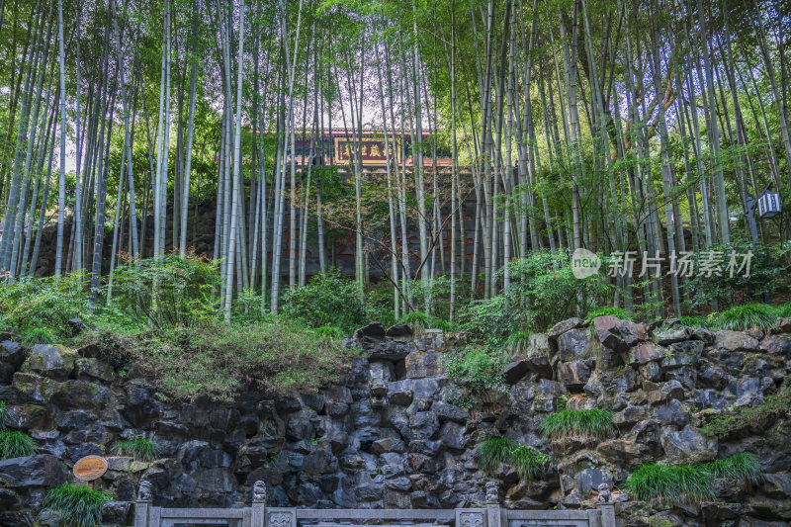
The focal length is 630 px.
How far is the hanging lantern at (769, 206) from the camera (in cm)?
657.0
